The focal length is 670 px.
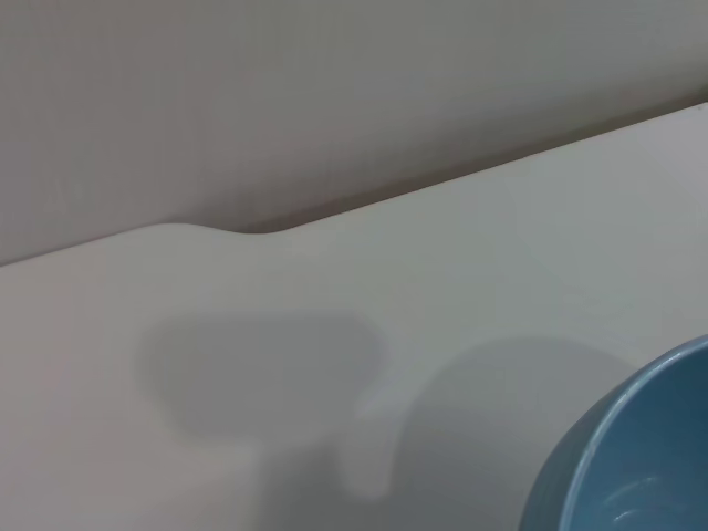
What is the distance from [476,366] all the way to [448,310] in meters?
0.030

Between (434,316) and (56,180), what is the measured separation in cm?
17.4

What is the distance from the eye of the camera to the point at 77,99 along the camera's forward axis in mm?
248

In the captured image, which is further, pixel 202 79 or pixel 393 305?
pixel 393 305

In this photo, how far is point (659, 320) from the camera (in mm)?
326

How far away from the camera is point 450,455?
282mm

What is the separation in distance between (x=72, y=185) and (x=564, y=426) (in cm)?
23.3

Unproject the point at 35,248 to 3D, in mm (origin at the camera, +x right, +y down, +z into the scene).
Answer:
(-142, -9, 312)

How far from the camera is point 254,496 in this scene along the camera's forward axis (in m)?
0.266

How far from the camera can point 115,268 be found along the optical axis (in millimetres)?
314

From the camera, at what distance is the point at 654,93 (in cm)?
42.3

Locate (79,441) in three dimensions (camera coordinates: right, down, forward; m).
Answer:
(-0.107, 0.069, 0.271)

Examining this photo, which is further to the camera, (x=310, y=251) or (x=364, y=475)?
(x=310, y=251)

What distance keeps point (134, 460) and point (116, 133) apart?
0.130m

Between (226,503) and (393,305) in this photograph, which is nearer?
(226,503)

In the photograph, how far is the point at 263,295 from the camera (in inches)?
12.34

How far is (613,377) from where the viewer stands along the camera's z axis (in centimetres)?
30.8

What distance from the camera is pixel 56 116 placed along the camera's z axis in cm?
25.0

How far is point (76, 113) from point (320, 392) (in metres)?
0.147

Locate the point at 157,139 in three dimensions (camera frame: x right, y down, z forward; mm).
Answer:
(-78, -53, 281)

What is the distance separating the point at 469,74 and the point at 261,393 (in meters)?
0.181
